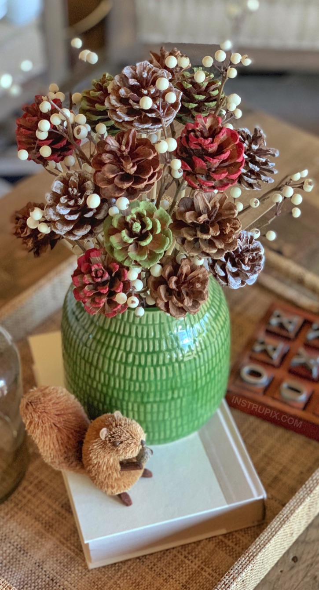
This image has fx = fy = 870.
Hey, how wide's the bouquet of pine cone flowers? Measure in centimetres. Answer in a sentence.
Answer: The breadth of the bouquet of pine cone flowers is about 25.3 centimetres.
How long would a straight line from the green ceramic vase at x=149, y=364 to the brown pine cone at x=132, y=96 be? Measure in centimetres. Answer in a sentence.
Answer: Measured point to point, the green ceramic vase at x=149, y=364 and the brown pine cone at x=132, y=96 are 26.9 centimetres apart.
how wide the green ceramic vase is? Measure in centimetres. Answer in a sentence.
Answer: Width-wise, the green ceramic vase comes in at 16.3 centimetres.
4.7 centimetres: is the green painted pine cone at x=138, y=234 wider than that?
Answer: yes
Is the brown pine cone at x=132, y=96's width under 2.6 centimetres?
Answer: no
